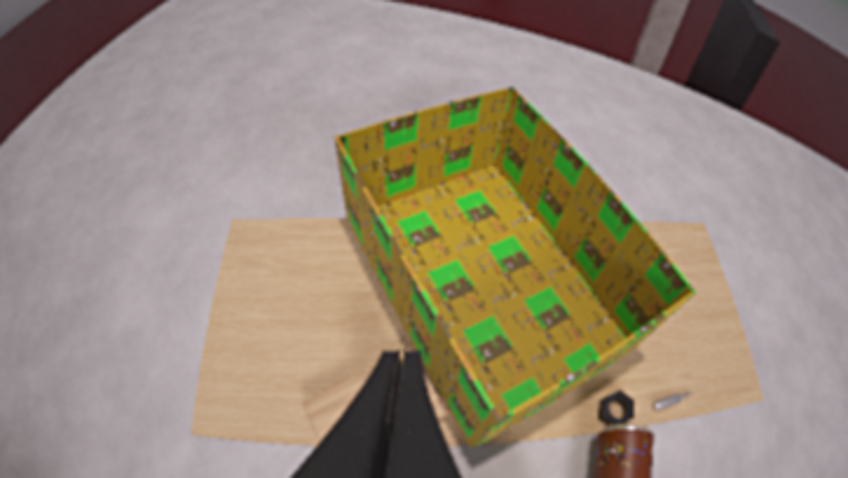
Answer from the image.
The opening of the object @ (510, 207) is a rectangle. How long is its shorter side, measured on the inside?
19.4 cm
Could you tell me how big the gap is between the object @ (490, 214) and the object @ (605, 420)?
2.3 cm
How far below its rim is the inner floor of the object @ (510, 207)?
12.2 cm
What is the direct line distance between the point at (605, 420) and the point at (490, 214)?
25.8 cm
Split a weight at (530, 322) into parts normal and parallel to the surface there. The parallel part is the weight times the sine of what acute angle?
0°
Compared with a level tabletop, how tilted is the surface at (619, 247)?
90°
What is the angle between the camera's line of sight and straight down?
35°
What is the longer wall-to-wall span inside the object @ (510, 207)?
27.5 cm
